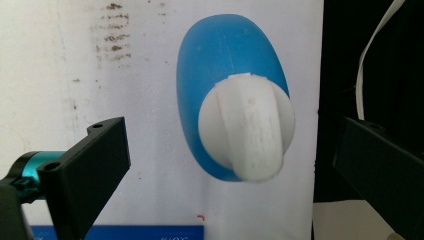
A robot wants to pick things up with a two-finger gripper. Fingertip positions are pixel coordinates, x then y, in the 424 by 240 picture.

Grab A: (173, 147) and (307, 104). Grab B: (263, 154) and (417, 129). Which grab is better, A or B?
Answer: A

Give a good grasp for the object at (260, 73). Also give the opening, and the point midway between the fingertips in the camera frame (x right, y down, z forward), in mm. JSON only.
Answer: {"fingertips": [[147, 114], [321, 97]], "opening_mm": 79, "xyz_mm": [10, -6, 98]}

